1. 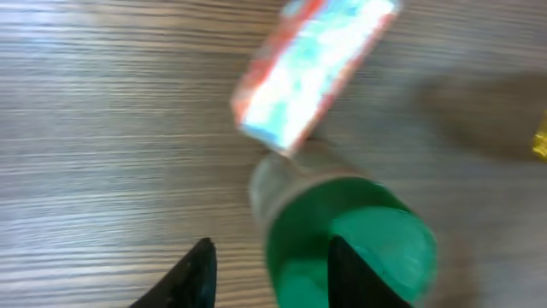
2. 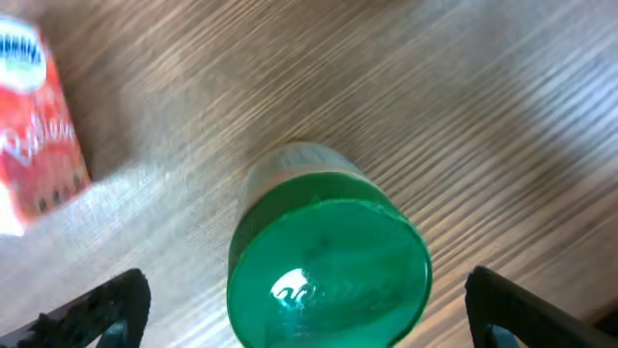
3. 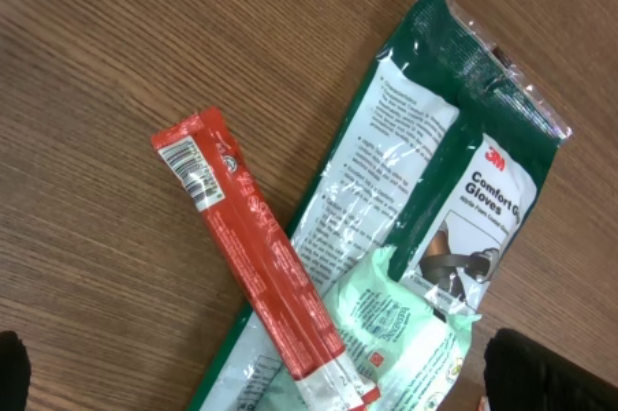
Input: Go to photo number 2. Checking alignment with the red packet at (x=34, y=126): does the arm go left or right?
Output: left
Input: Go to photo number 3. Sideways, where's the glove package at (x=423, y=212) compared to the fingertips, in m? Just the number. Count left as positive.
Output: -0.086
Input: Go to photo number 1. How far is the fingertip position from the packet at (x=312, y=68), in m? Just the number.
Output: 0.070
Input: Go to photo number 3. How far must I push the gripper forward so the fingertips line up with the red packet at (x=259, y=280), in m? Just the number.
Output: 0.084
